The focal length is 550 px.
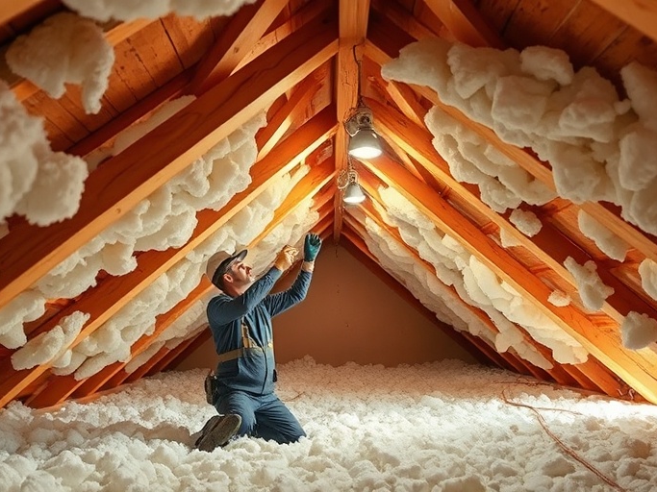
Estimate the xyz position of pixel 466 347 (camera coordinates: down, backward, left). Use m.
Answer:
(1.12, -6.10, -1.51)

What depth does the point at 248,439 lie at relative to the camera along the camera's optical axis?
2682mm

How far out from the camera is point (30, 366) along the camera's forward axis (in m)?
2.67

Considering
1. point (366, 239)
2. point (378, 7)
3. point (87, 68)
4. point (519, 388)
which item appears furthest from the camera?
point (366, 239)

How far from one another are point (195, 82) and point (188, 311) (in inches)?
110

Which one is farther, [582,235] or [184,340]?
[184,340]

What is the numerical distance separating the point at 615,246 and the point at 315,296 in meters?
4.39

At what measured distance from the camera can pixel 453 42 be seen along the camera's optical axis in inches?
65.9

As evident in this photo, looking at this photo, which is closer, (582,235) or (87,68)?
(87,68)

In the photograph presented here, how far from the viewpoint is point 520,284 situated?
304 cm

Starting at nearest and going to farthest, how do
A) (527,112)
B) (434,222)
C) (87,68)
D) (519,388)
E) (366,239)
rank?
1. (87,68)
2. (527,112)
3. (434,222)
4. (519,388)
5. (366,239)

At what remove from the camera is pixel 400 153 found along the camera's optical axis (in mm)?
2939

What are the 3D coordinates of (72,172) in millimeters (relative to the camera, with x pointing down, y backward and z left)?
(-172, -1298, 599)

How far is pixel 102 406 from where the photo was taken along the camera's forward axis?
3.61 metres

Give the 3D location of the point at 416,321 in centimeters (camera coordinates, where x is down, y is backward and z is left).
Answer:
(83, -611, -98)

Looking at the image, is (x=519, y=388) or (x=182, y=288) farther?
(x=519, y=388)

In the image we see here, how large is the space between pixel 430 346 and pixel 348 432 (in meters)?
3.30

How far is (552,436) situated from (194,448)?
5.76 feet

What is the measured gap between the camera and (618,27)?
1.35 m

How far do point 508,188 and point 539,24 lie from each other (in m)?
0.69

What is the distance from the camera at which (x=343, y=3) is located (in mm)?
1797

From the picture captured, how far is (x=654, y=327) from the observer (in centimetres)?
233

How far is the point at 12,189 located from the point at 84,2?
17.6 inches
